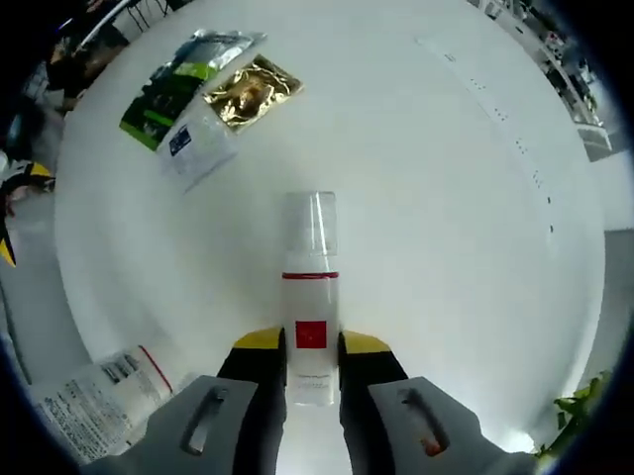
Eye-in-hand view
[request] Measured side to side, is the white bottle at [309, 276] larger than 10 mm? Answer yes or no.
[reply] Yes.
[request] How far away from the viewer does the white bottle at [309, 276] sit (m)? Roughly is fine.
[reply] 0.10
